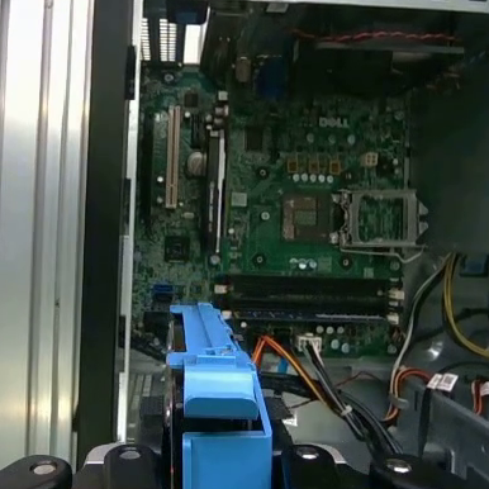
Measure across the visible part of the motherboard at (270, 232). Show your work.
Real span ≈ 20.4 cm
Endpoints: (267, 332), (276, 94)
Span in pixels = √((276 − 267)² + (332 − 94)²) = 238 px
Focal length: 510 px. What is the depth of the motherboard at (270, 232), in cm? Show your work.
Depth = focal length × real span ÷ span in pixels = 510 × 20.4 ÷ 238 = 43.7 cm
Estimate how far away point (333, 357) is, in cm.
43.1
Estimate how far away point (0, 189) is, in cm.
45.1
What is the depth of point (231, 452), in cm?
11.7
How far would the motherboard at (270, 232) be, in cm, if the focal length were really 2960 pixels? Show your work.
Depth = focal length × real span ÷ span in pixels = 2960 × 20.4 ÷ 238 = 253.7 cm
